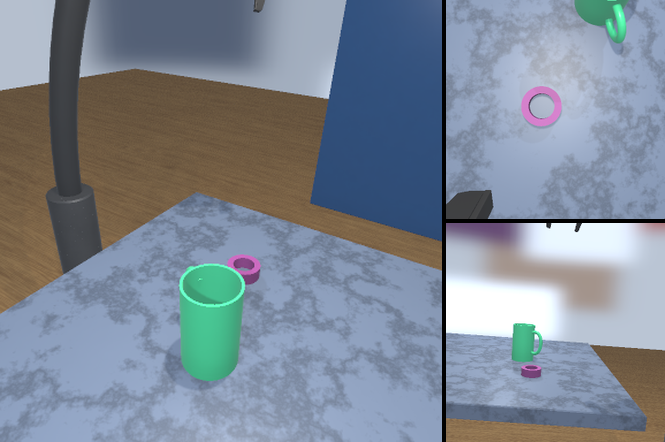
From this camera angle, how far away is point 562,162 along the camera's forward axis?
44.9 centimetres

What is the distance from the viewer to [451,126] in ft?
1.479

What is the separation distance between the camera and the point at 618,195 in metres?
0.448

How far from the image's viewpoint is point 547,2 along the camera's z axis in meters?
0.448

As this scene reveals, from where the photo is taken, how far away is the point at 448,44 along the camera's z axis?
0.450 m

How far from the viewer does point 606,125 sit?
0.448m

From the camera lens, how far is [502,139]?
0.450 meters

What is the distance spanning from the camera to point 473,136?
1.478 feet

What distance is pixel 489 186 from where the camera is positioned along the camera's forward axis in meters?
0.451
